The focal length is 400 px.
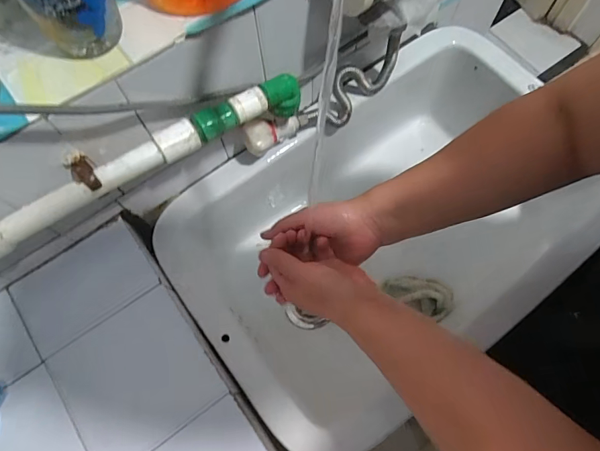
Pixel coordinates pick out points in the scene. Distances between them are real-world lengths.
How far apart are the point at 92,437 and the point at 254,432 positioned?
17.0cm

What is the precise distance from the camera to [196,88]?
435 millimetres

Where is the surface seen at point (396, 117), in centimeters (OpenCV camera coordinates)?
(17.6, -19.7, 72.3)

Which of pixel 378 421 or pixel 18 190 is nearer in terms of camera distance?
pixel 18 190

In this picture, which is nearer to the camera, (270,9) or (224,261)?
(270,9)

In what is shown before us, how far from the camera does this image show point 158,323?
1.523ft

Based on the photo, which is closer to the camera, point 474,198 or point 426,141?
point 474,198

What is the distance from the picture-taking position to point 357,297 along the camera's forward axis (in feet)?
1.175

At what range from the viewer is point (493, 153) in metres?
0.358

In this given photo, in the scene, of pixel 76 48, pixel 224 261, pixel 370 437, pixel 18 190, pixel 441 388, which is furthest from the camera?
pixel 224 261

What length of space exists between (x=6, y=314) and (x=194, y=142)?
0.301m

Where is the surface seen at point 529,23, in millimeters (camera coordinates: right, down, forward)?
(876, -771, 1508)

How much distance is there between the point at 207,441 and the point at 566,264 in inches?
19.27

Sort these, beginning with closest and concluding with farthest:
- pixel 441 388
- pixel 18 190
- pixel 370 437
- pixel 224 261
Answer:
pixel 441 388 → pixel 18 190 → pixel 370 437 → pixel 224 261

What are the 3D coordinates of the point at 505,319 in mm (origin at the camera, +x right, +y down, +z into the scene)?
(253, 115, 480)

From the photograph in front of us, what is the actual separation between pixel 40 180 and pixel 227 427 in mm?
314

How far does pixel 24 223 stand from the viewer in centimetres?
37.2

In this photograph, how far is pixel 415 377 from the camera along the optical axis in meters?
0.287

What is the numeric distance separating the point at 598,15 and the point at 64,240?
5.747 ft

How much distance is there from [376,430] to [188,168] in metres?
0.401

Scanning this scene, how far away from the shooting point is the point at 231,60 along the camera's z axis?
1.478 feet

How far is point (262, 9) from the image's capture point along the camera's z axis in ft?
1.329

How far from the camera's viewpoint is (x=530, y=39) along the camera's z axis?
4.945 feet
